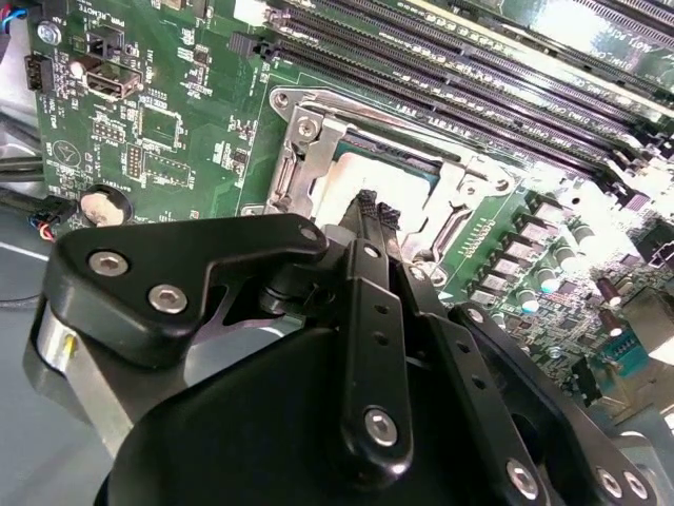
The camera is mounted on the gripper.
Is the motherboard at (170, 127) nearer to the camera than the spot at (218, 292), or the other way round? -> That's the spot at (218, 292).
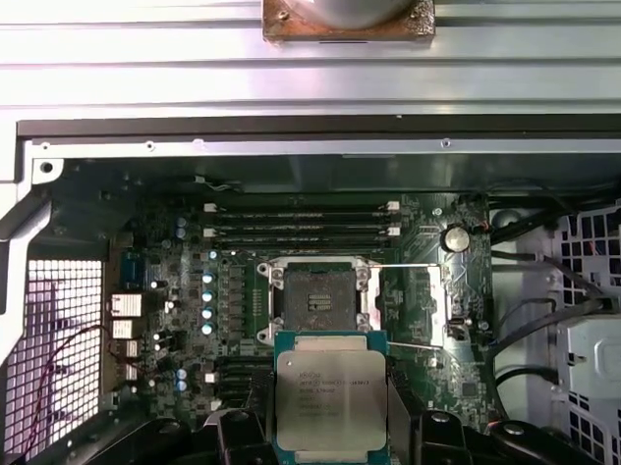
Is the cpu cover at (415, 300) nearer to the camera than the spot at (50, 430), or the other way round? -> That's the spot at (50, 430).
